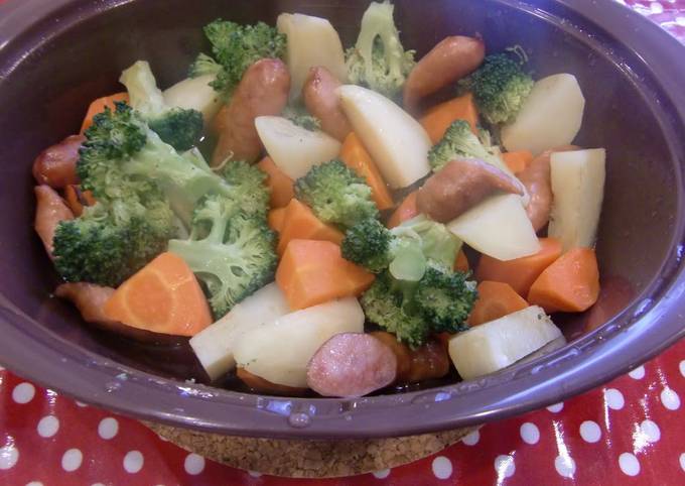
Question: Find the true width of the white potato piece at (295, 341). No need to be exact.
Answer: 3 cm

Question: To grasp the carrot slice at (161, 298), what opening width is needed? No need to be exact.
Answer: 4 cm

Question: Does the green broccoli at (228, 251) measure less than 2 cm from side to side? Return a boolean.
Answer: False

